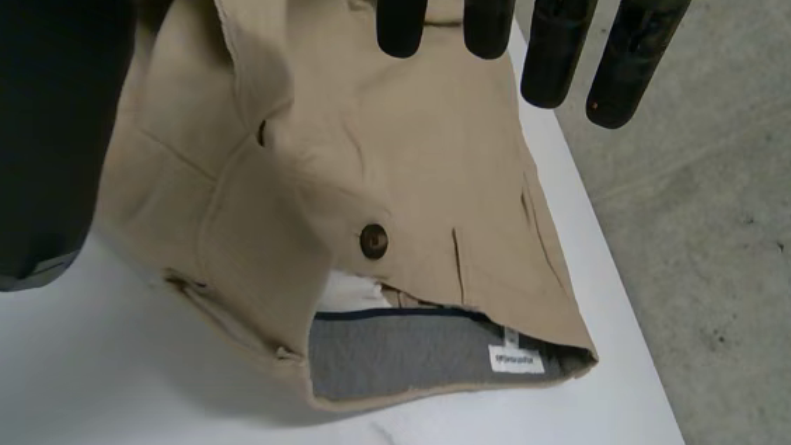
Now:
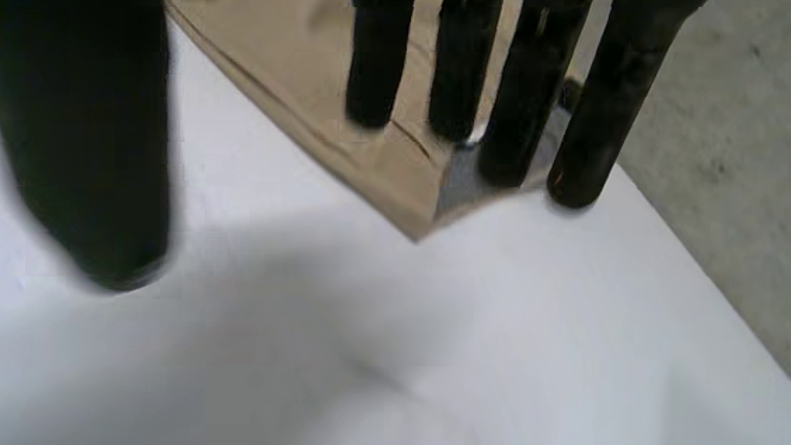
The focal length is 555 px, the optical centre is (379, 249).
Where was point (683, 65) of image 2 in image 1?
[714, 235]
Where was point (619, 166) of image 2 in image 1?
[629, 304]
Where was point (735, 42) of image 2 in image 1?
[766, 232]
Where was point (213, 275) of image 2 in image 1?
hidden
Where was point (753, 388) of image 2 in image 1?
out of view
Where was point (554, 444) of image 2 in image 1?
out of view
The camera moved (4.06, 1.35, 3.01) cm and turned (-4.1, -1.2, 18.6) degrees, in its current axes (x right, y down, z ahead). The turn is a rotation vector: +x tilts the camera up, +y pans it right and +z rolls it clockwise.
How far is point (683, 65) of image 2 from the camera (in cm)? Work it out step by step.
Match in image 1: (714, 235)
Lens distortion: small
Corrected for the turn = (714, 235) rotated by (4.1, 1.2, -18.6) degrees = (705, 84)
Parallax in x = 705 - 683 = 22 px
Pixels from centre = 705 - 379 = 326 px
Depth = (focal length * move right - pixels from centre * move ahead) / parallax = (555 * 4.06 - 326 * 3.01) / 22 = (2253.3 - 981.26) / 22 = 1272.04 / 22 = 57.8 cm
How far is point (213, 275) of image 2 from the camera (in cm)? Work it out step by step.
Match in image 1: hidden, so can't triangulate
Depth by eye: about 21.7 cm
